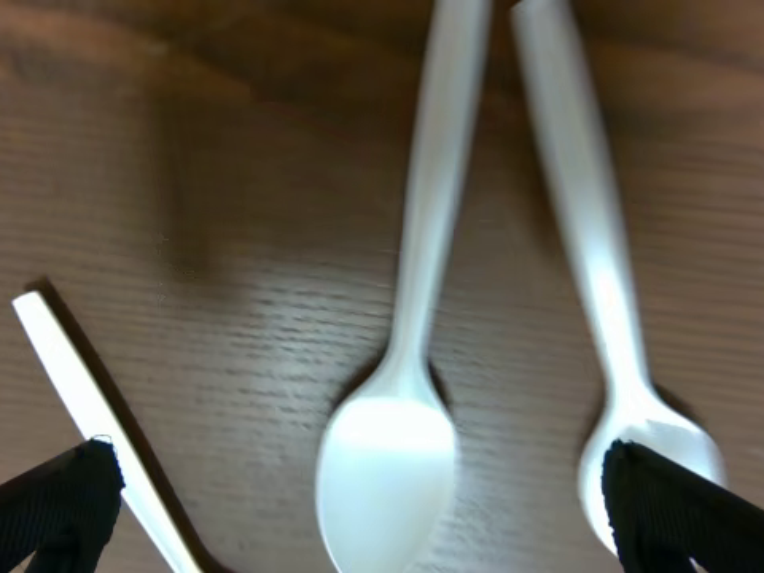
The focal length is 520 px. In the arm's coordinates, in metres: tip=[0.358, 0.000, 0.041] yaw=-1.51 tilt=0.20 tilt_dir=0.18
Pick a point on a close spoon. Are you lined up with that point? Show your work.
Close spoon: at (389, 444)
Going straight down, the gripper lands at: (357, 361)
Offset right in the picture ≈ 0.009 m
Offset up in the picture ≈ -0.020 m
Picture right, in the arm's axes = (cos(yaw), sin(yaw)) = (cos(-1.51), sin(-1.51)) = (0.061, -0.998)
Picture up, in the arm's axes = (-sin(yaw), cos(yaw)) = (0.998, 0.061)
Move = offset right · picture right + offset up · picture up = 0.009 · (0.061, -0.998) + (-0.020) · (0.998, 0.061) = (-0.019, -0.010) m
New position = tip + move = (0.358, 0.000) + (-0.019, -0.010) = (0.339, -0.010) m
Length of the move = √((-0.019)² + (-0.010)²) = 0.021 m
Lined up (within 0.02 m)? 0.021 ≥ 0.02, so no
